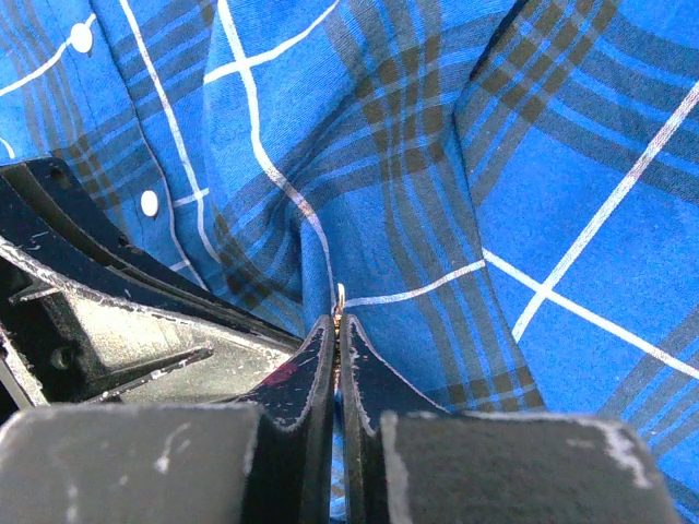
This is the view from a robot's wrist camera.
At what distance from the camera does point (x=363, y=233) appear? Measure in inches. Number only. 6.4
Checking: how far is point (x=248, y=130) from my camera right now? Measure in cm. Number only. 14.7
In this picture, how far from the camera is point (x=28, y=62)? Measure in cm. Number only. 22.8
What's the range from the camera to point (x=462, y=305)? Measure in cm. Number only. 16.3
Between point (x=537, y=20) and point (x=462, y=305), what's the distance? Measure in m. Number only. 0.098
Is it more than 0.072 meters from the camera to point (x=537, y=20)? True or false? true
